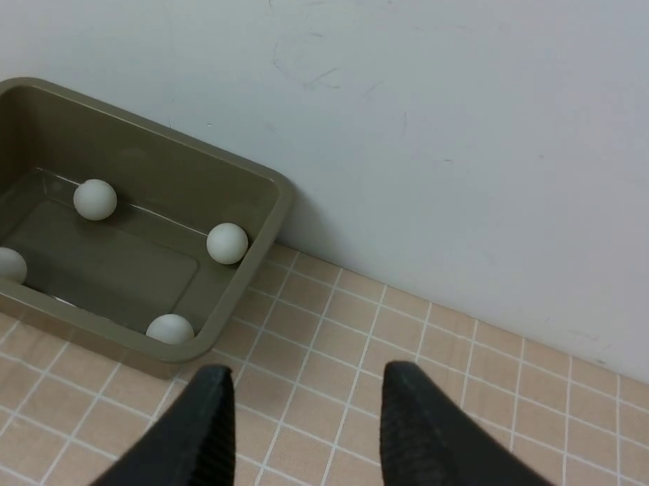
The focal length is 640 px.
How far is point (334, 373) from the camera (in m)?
0.575
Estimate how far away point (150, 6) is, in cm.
53.3
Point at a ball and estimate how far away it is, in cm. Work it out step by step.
Pixel: (95, 199)
Opposite edges: (73, 199), (117, 199)
Size in pixels = 117 - 73 = 44 px
Actual size ≈ 4.0 cm
Distance from the camera = focal length × actual size / size in pixels = 640 × 4.0 / 44 = 58.2 cm
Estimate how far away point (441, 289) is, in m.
0.647
